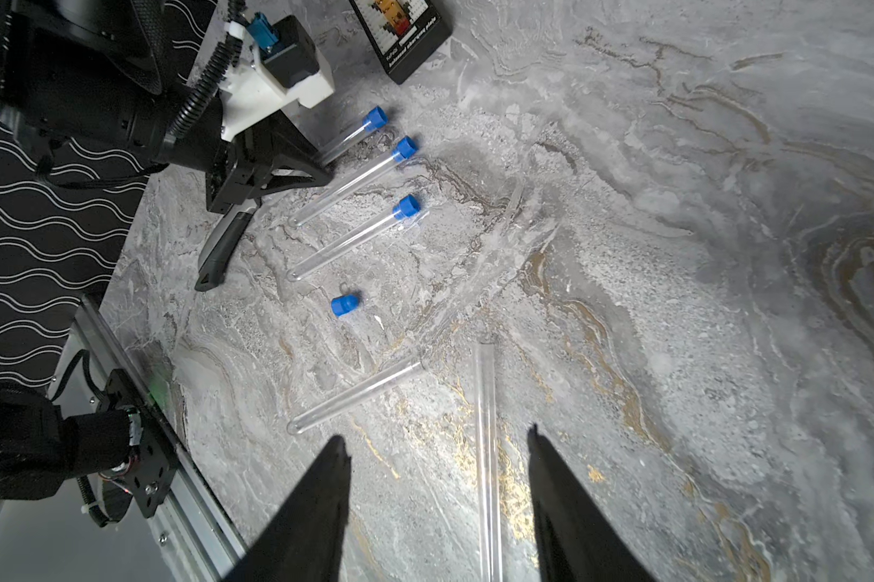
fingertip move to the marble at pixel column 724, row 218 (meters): 0.162 to the right, 0.013 up, 0.134 forward
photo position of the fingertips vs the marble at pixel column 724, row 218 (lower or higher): lower
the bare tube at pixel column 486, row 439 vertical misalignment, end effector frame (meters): 0.125 down
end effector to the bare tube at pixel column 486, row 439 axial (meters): 0.103
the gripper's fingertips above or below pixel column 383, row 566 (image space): above
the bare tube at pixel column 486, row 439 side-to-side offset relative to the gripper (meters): 0.028 to the right
